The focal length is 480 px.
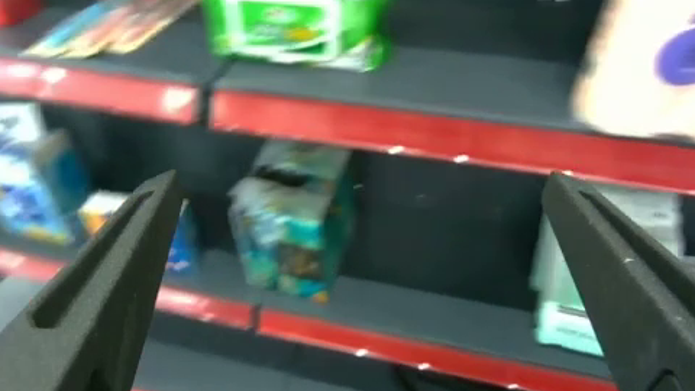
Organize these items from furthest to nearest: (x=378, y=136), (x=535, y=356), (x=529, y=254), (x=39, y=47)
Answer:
1. (x=529, y=254)
2. (x=535, y=356)
3. (x=39, y=47)
4. (x=378, y=136)

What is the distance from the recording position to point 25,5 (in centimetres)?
58.9

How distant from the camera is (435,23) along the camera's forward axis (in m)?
0.605

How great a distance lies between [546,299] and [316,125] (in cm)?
47.0

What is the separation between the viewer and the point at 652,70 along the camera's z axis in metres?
0.399

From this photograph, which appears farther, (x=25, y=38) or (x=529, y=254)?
(x=529, y=254)

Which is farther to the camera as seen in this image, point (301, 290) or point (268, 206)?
point (301, 290)

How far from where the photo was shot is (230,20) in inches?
19.46

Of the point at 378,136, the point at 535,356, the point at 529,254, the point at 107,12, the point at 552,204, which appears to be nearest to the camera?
the point at 552,204

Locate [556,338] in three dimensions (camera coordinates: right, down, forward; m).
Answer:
(0.309, 0.211, 0.709)

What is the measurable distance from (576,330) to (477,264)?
18.3cm

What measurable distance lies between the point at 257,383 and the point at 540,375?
22.50 inches

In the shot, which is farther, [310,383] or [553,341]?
[310,383]

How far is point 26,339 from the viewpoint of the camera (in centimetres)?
7.4

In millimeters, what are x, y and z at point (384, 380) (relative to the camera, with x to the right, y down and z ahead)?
(79, 399, 1021)

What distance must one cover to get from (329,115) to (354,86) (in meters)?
0.043

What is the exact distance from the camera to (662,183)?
44.0 centimetres

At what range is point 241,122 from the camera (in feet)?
1.608

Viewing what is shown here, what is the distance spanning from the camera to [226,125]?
49.4cm

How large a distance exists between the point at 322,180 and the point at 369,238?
203 millimetres

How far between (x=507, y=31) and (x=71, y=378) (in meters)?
0.617

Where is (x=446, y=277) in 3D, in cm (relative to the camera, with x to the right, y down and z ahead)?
(16.6, 13.8, 80.1)

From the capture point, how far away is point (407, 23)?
23.82 inches
